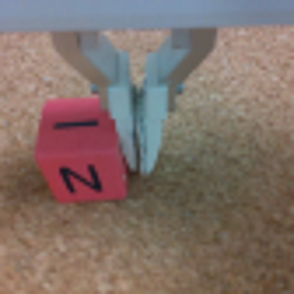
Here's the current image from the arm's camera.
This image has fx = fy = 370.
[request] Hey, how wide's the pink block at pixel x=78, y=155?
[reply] 3.2 cm.
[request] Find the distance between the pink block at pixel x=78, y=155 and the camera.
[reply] 14.4 cm.
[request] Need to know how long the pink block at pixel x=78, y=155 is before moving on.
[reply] 4.6 cm.
